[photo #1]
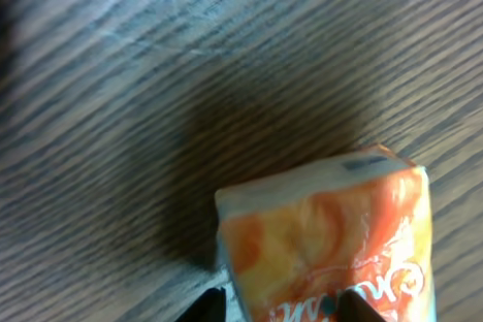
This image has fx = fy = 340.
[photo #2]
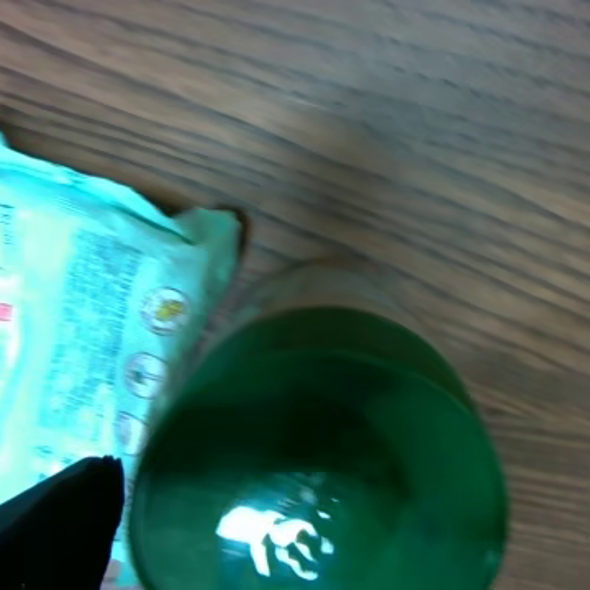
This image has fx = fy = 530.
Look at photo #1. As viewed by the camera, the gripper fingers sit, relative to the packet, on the left.
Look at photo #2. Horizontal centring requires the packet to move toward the right.
